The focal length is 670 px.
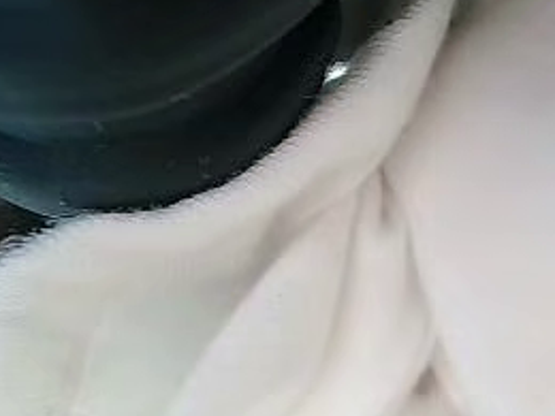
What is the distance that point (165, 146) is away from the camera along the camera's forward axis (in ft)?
0.200

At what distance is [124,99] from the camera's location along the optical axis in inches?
2.06

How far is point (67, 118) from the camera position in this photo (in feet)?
0.178

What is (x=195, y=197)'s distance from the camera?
0.208 ft

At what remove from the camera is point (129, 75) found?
0.051 meters

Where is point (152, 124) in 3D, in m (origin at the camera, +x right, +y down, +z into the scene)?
(-0.010, -0.007, 0.060)

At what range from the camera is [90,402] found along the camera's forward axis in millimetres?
70

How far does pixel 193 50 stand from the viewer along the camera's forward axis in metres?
0.051

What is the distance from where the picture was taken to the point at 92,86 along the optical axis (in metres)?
0.051

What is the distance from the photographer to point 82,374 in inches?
2.70
